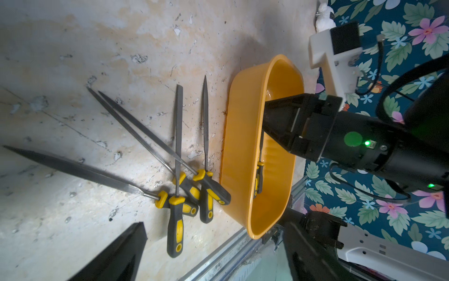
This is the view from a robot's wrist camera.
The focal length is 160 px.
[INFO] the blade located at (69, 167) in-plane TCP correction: left 11.1cm, up 1.9cm
